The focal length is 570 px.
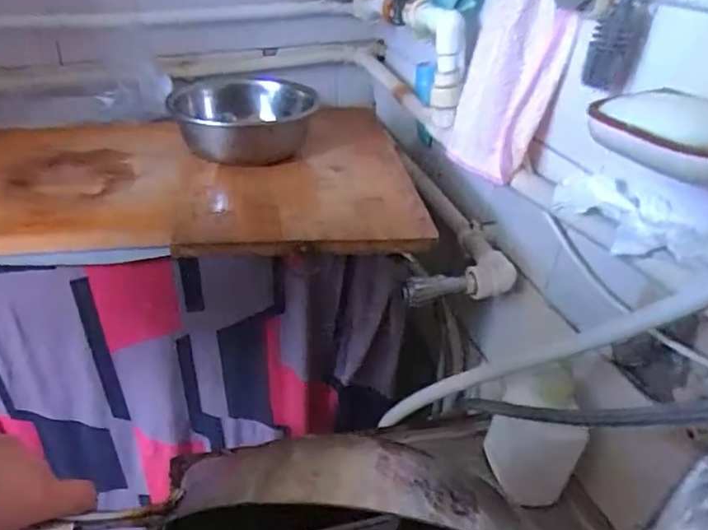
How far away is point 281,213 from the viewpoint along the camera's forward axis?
0.57 m

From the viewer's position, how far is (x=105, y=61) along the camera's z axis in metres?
0.89

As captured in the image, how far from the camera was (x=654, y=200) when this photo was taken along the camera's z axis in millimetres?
545

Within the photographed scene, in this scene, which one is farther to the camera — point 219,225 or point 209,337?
point 209,337

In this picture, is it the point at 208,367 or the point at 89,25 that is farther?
the point at 89,25

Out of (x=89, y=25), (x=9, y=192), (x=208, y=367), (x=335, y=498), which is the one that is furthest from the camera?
(x=89, y=25)

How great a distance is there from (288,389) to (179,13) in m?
0.64

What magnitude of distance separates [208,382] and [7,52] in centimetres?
63.0

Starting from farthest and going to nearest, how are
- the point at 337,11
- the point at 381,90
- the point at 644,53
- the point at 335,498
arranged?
the point at 381,90 > the point at 337,11 > the point at 644,53 > the point at 335,498

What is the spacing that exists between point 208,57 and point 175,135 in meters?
0.35

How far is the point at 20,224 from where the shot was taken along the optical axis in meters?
0.55

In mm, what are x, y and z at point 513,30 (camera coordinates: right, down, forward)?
(161, -246, 646)

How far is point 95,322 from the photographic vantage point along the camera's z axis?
61.0 centimetres

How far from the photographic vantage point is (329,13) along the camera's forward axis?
3.401 ft

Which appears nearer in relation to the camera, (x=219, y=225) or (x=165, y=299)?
(x=219, y=225)

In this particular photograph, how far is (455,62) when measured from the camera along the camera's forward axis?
766 millimetres

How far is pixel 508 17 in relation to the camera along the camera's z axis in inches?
25.37

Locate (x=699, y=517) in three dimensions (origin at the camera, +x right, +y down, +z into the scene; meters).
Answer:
(0.179, 0.134, 0.326)

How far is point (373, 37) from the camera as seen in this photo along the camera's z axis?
105.0 centimetres

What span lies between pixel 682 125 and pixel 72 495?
50.1 centimetres

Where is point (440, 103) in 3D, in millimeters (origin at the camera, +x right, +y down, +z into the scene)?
(107, -211, 784)

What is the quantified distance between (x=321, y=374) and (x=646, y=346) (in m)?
0.36

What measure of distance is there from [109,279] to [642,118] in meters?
0.50
